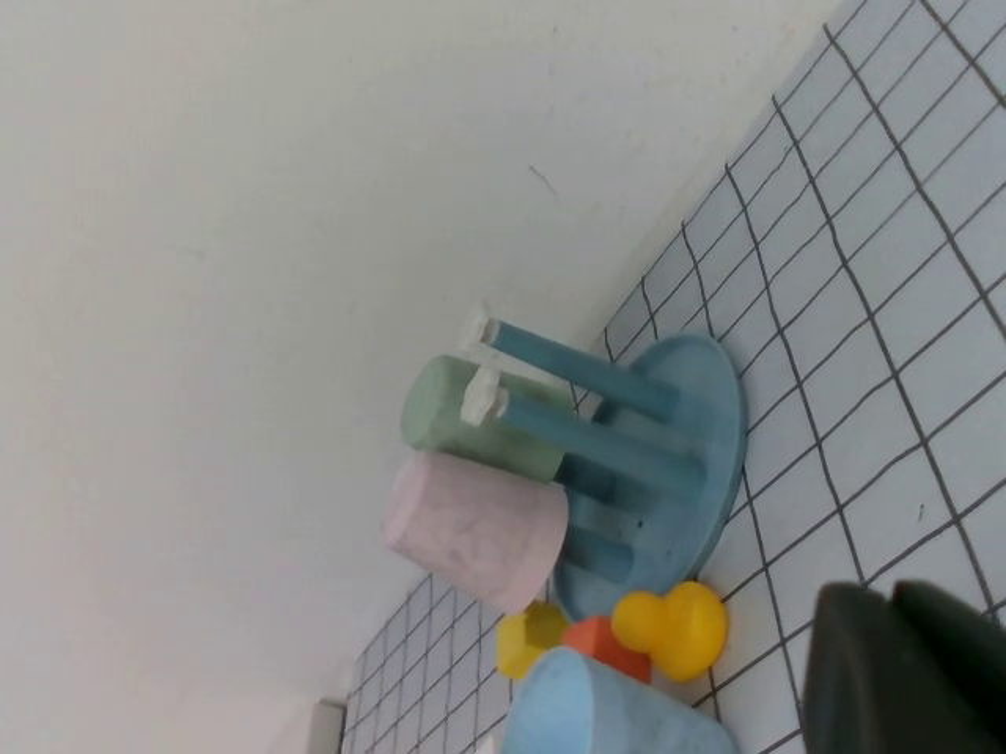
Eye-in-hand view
### If you numbered the yellow block at pixel <525, 635> and the yellow duck from left to right, which would get number 1: the yellow duck or the yellow block at pixel <525, 635>?
The yellow block.

### Scanning the image from left to right, is the yellow duck passed before the yellow block at pixel <525, 635>?
No.

